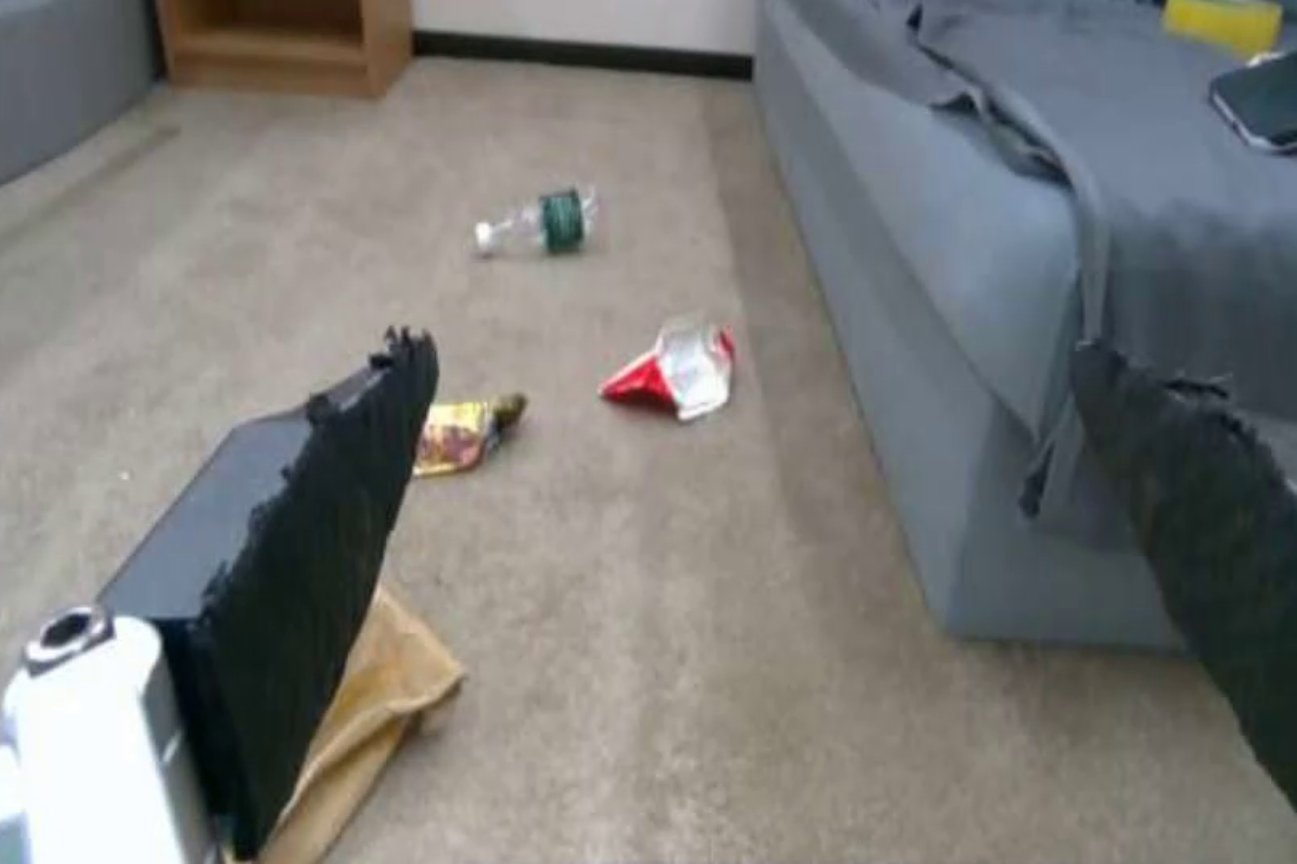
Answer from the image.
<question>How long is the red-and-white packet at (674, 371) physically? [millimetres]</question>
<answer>Around 126 mm.</answer>
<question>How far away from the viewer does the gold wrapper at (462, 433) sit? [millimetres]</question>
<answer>Around 769 mm.</answer>
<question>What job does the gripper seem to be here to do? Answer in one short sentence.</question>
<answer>It seems to be picking up litter from the floor.</answer>
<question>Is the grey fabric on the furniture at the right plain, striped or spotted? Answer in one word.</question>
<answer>Plain</answer>
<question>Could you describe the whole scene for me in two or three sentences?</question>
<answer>A gripper with dark, rough-edged fingers is held over a beige carpet where a clear bottle with a green label, a red and silver packet, a yellow packet and a crumpled tan item are lying. On the right is a piece of grey upholstered furniture with a dark phone and something yellow on it. A wooden shelf unit stands near the white wall at the back, next to more grey furniture on the left.</answer>
